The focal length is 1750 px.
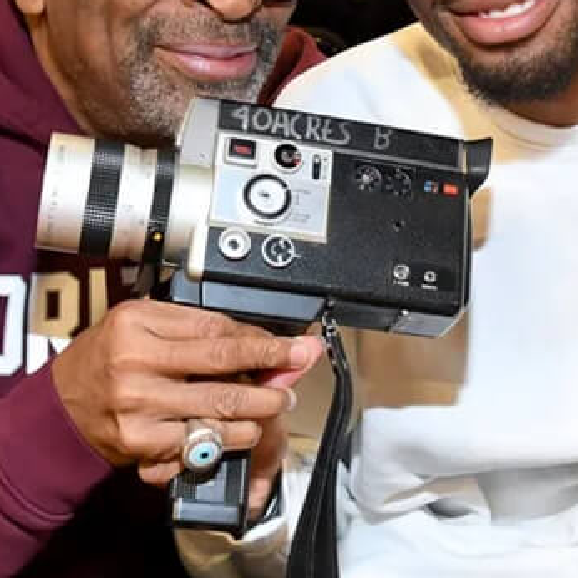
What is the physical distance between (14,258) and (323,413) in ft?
1.00

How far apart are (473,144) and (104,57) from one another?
437 mm

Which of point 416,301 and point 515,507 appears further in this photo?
point 515,507

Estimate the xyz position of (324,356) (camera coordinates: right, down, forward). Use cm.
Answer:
(3, 6, 155)

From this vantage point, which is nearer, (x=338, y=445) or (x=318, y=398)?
(x=338, y=445)

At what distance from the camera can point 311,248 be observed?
3.82ft

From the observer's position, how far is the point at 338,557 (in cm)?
141

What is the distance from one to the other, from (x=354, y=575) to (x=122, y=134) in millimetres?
441

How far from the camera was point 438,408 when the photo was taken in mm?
1429

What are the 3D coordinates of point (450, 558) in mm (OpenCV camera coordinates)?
(132, 222, 1438)

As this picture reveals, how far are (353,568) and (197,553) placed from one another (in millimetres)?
132

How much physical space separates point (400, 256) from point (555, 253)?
282 mm

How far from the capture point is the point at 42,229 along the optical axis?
1.16 metres

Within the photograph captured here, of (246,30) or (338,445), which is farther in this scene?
(246,30)

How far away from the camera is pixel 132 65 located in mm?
1514

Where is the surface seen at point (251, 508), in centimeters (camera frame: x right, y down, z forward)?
(-3, 17, 137)

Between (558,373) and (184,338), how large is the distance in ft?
1.19

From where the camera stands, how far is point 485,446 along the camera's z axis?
4.61ft

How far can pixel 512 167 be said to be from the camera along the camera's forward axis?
56.9 inches

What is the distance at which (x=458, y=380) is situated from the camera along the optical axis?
1.44 metres

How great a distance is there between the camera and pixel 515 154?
4.76 ft
